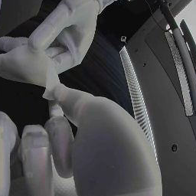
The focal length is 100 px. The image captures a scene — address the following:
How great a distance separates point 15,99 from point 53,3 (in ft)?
6.34

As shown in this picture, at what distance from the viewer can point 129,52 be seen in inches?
100.47

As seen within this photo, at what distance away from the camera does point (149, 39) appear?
83.03 inches

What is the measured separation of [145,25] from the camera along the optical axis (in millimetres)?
2394

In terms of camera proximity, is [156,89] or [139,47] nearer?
[156,89]

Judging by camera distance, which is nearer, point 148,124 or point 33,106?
point 33,106

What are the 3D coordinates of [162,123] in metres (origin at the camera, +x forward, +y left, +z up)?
(1.308, -0.909, -0.257)

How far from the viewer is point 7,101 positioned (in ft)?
1.56

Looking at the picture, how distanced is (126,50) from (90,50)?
4.815 ft

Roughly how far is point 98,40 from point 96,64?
86.3 cm

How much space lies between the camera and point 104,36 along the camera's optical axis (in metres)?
2.70

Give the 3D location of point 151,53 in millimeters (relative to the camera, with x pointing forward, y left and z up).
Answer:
(1946, -1095, 741)

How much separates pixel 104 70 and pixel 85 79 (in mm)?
565

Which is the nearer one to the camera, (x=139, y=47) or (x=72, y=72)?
(x=72, y=72)

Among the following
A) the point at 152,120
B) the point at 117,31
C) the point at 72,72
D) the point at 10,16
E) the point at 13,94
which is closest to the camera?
the point at 10,16

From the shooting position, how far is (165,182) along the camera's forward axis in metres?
0.94

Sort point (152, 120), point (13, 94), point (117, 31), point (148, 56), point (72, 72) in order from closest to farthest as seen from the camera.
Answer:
1. point (13, 94)
2. point (72, 72)
3. point (152, 120)
4. point (148, 56)
5. point (117, 31)

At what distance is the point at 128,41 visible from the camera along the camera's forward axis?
279.4 centimetres

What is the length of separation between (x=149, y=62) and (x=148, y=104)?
731 mm

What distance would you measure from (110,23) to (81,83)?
213.6 centimetres

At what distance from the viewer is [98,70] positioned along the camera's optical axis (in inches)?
58.90

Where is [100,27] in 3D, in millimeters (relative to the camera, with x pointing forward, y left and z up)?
(2613, -118, 1519)

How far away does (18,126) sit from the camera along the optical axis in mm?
470
